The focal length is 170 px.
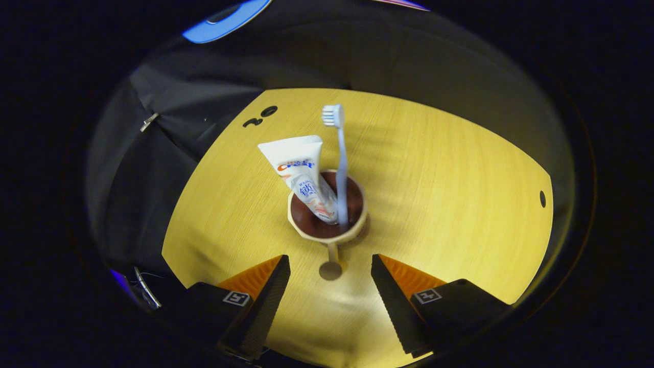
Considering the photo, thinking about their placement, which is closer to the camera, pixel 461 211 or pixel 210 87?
pixel 461 211

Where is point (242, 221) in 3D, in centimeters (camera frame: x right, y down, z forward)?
(-16.8, 7.3, 28.6)

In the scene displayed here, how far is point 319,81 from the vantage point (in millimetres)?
352

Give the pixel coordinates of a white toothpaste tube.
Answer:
(301, 174)

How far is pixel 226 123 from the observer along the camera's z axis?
55.7 cm

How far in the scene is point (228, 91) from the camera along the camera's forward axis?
387 millimetres

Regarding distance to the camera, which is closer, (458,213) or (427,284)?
(427,284)

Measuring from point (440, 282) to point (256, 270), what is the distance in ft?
0.451

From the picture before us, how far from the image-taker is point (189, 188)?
0.345 meters

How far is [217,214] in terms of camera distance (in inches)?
12.08

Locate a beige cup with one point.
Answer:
(329, 243)

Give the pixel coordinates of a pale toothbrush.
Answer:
(340, 163)

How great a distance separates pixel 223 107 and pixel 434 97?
0.681 m

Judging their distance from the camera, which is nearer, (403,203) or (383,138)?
(403,203)

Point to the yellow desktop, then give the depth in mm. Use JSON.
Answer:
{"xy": [449, 168], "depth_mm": 234}

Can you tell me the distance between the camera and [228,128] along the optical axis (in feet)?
1.351

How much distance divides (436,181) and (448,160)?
60mm

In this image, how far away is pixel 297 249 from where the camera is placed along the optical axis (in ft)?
0.794

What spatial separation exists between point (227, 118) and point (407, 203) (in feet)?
2.322

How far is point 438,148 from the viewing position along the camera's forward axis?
25.3 cm

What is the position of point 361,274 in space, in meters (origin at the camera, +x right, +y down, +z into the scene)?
(0.049, 0.144, 0.207)
